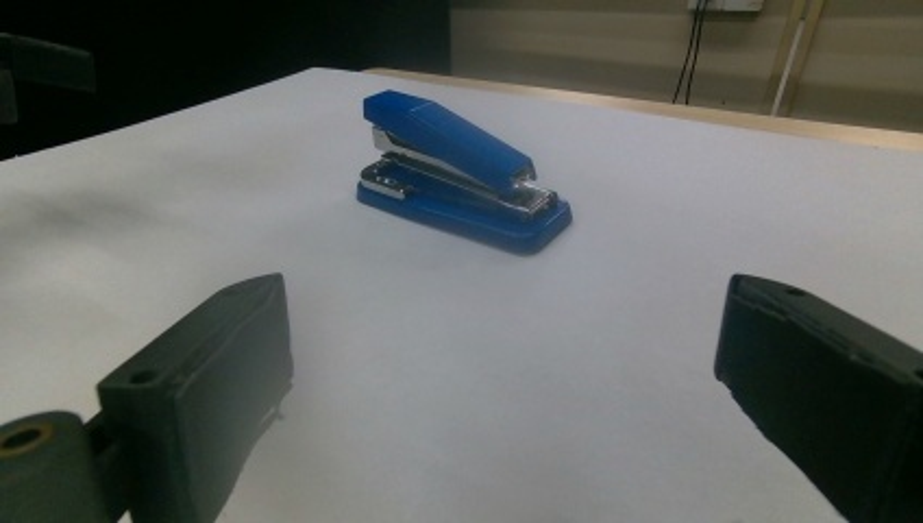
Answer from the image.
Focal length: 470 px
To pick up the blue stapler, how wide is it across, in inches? 2.3
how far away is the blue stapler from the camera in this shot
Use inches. 10.5
